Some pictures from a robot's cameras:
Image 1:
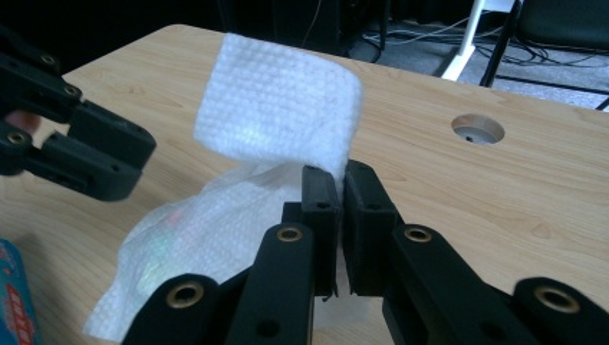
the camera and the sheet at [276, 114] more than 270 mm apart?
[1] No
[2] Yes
[1]
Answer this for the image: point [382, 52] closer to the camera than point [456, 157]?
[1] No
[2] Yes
[1]
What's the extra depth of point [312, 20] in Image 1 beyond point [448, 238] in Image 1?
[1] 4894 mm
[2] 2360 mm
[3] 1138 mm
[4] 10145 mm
[3]
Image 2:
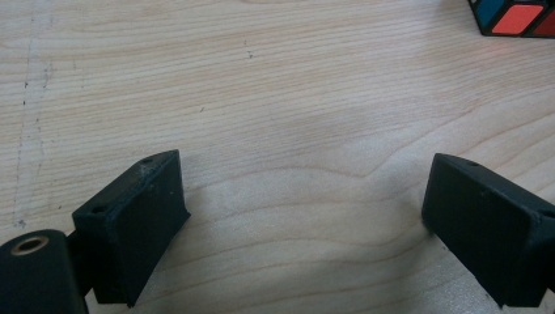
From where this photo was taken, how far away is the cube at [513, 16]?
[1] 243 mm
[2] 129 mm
[2]
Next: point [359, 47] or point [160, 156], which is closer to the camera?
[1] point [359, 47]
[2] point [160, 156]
[2]
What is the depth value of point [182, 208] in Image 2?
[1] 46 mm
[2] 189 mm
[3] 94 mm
[3]
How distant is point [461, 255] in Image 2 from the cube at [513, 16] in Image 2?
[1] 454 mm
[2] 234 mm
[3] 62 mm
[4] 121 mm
[4]
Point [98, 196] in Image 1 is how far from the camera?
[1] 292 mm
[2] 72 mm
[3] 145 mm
[3]
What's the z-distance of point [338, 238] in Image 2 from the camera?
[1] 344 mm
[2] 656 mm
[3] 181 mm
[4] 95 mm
[4]
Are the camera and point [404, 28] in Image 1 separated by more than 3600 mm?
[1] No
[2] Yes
[1]
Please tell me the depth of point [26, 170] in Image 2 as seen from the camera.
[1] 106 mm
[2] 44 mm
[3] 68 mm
[1]
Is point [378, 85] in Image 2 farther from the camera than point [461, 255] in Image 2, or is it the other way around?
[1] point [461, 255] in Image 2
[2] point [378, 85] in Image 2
[2]
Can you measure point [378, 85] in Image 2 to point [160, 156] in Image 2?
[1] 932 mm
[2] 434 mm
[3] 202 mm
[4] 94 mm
[4]
